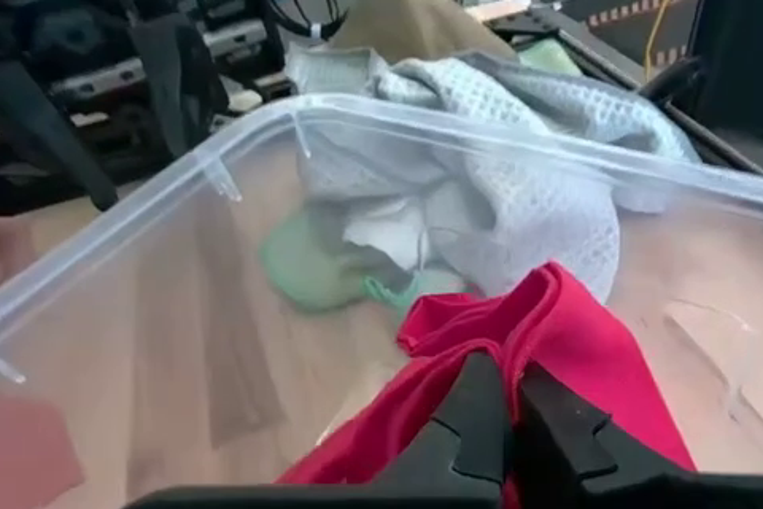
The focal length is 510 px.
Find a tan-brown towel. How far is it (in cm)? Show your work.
Location: (410, 29)
Edge pixels: (337, 31), (491, 31)
Size in pixels = 491 - 337 = 154 px
Actual size: about 11.7 cm
Depth = focal length * actual size / size in pixels = 510 * 11.7 / 154 = 38.7 cm
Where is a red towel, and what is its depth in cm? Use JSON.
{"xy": [546, 325], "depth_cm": 11.0}
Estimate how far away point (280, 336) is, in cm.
32.5
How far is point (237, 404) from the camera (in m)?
0.294
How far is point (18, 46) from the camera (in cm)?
24.2
